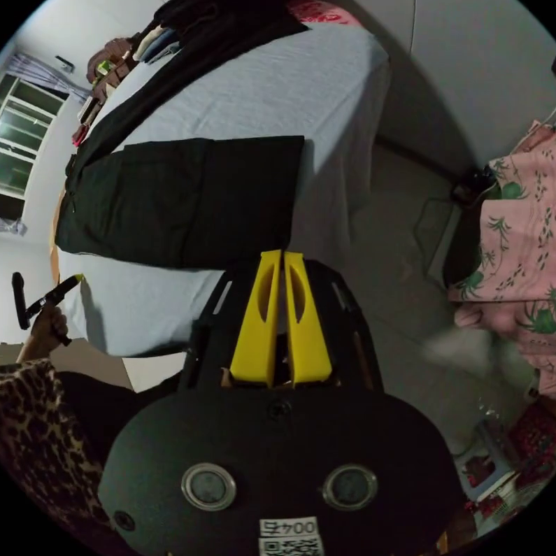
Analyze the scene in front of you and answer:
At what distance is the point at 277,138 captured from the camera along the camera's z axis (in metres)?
0.186

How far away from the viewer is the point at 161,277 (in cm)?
23.7

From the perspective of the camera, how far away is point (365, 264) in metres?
0.874

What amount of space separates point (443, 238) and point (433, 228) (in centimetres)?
7.3

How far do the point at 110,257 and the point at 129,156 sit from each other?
0.214 m

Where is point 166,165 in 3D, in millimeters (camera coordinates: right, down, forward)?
(-167, -163, 235)

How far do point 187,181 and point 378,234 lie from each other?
889 millimetres

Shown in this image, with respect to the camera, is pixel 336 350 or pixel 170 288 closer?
pixel 336 350

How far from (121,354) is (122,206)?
0.880ft

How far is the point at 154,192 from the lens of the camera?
0.782 ft

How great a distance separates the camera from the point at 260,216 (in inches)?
7.68

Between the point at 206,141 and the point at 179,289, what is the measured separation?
0.195 meters

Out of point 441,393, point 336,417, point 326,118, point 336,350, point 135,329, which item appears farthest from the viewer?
point 441,393

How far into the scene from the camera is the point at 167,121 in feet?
0.862

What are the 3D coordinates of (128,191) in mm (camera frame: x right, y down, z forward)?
(-271, -148, 272)

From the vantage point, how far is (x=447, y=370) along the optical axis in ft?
2.260

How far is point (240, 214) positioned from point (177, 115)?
0.271 m

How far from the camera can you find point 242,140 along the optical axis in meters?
0.196

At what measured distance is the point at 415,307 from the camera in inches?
30.80

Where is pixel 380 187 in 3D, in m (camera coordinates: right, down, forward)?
(0.528, -0.460, 0.864)

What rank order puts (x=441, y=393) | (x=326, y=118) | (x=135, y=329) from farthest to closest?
(x=441, y=393)
(x=135, y=329)
(x=326, y=118)

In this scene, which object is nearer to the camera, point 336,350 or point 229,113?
point 336,350
